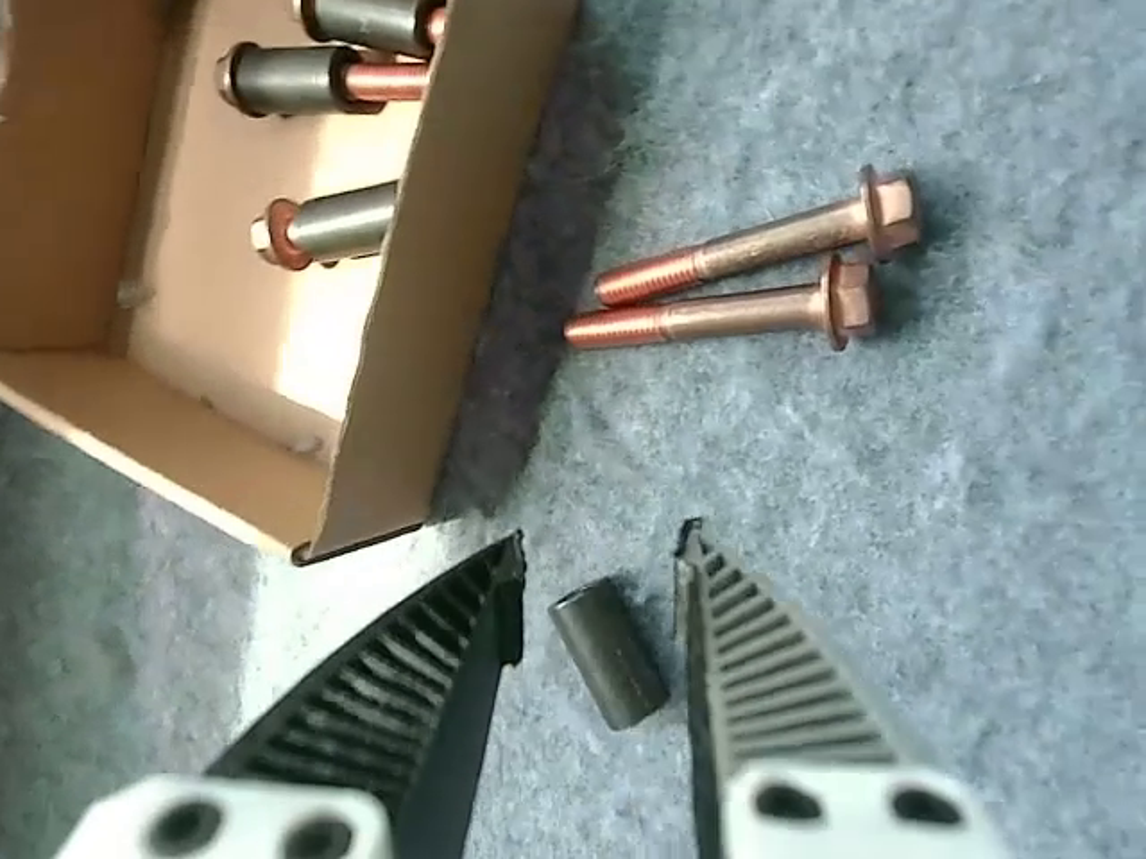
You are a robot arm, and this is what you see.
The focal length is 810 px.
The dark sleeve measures 18 mm across.
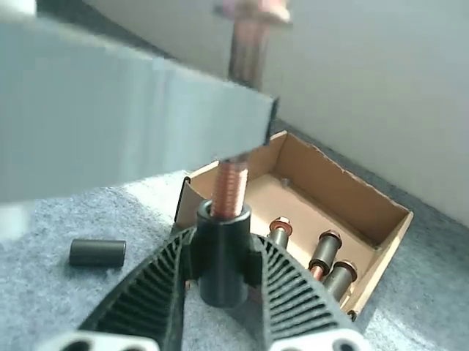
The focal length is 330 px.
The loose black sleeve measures 18 mm across.
